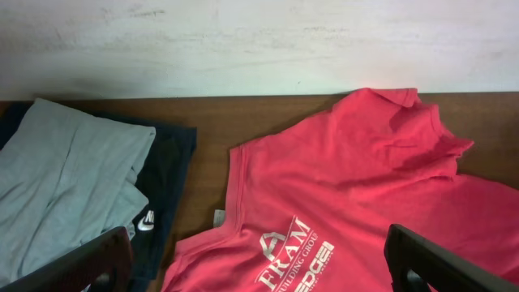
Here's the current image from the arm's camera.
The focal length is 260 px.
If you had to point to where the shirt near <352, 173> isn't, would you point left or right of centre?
left
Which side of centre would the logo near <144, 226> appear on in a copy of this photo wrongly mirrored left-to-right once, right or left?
right
